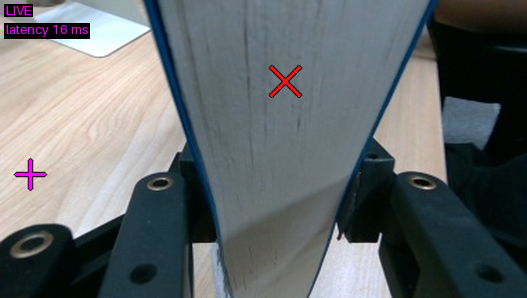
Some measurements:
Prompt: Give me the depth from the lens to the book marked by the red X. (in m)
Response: 0.052m

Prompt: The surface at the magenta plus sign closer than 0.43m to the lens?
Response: yes

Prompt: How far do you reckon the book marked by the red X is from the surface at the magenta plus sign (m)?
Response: 0.231m

